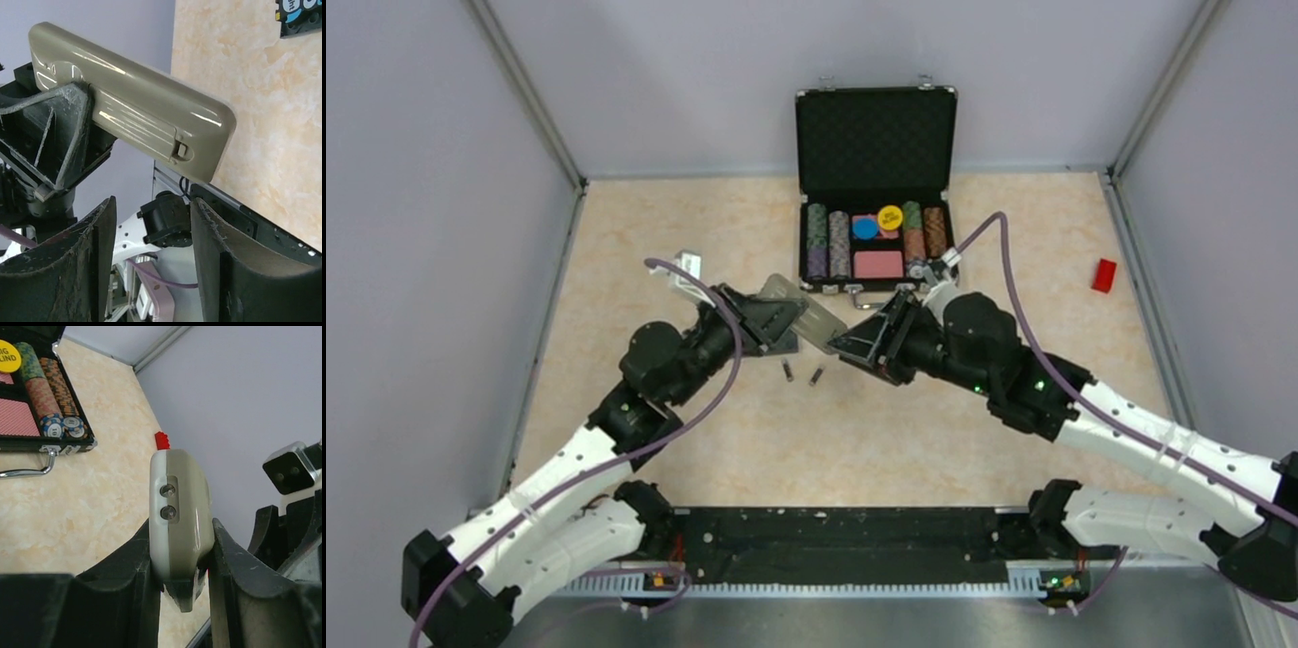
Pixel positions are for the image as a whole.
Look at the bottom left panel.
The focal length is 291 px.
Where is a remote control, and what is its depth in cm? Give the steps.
Position in the image: (180, 508)
Edge pixels: (149, 530), (213, 530)
Apparent size = 213 − 149 = 64 px
Real size ≈ 2.2 cm
Distance from the camera = focal length × real size / apparent size = 291 × 2.2 / 64 = 10.0 cm
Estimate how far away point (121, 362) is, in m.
0.892
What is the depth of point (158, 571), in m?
0.093
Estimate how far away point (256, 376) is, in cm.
77.4
